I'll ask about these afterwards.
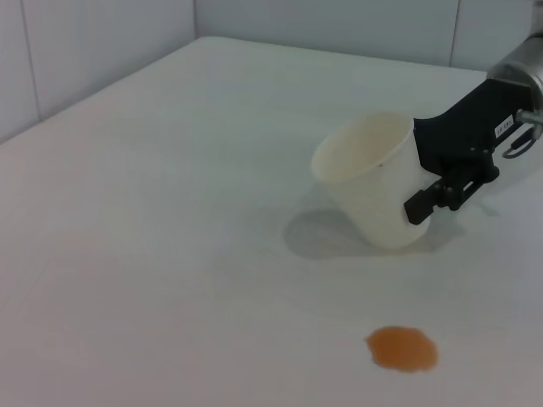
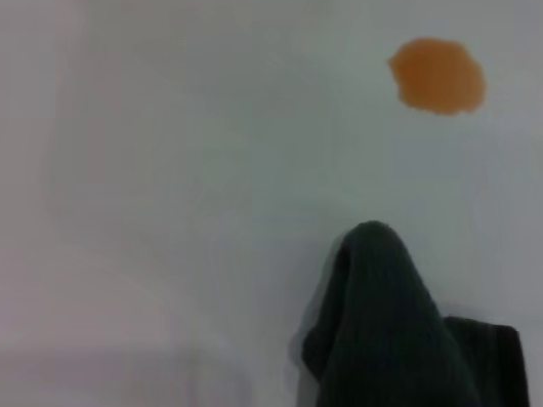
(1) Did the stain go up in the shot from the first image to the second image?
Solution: yes
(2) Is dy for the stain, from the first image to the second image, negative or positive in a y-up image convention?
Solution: positive
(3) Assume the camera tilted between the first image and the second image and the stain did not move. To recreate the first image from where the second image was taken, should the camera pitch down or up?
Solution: up
